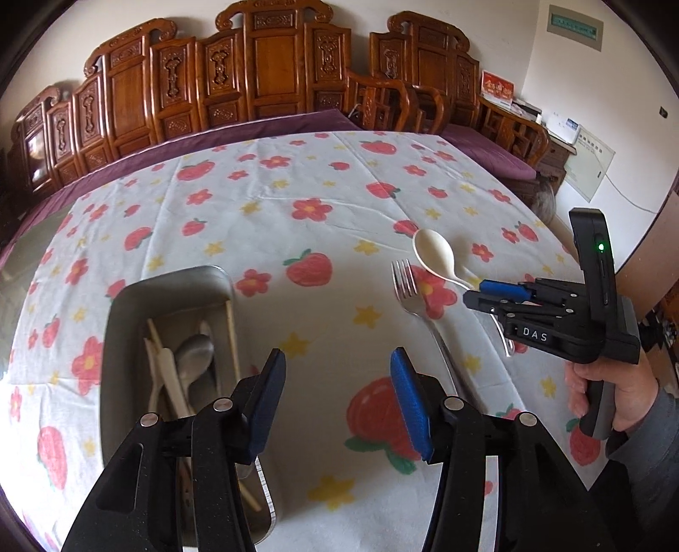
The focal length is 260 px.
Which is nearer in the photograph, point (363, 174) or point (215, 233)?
point (215, 233)

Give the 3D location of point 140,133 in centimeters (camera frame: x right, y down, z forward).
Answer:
(-91.2, -71.6, 77.2)

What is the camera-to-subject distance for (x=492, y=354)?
22.6 cm

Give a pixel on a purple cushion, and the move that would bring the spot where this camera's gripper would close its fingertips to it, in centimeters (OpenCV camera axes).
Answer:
[488, 149], offset (66.7, -65.7, 77.0)

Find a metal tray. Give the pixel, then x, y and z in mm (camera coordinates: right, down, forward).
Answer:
(170,280), at (-149, -7, 197)

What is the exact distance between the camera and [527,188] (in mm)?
926

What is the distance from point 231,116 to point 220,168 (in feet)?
2.544

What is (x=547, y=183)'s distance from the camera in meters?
1.181

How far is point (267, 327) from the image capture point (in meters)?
0.231

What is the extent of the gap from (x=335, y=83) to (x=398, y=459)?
1326 mm

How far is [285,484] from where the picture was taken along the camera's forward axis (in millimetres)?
150

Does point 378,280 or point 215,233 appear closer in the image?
point 378,280

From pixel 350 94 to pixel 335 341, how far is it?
1181mm

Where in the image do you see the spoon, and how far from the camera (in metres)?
(433, 251), 0.286 metres

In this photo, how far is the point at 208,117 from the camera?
0.870 meters

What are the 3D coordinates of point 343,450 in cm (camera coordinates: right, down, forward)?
(0.3, 12.2, 17.0)

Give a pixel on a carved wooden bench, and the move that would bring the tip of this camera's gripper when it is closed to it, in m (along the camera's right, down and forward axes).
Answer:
[272,72], offset (-0.293, -0.984, 0.695)

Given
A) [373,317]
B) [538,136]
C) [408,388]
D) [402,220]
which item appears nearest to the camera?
[408,388]

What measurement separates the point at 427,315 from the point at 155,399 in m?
0.266

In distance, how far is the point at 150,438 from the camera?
0.192ft

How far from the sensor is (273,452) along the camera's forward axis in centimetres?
16.5
